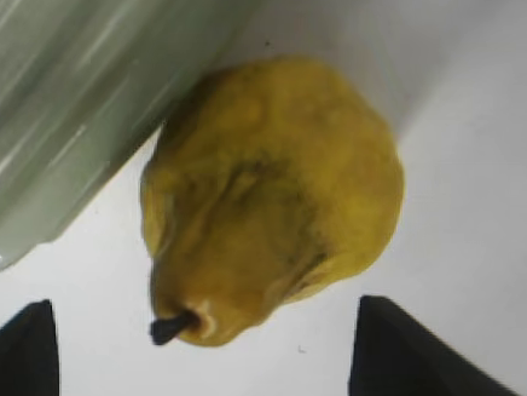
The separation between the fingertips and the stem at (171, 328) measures 0.8 cm.
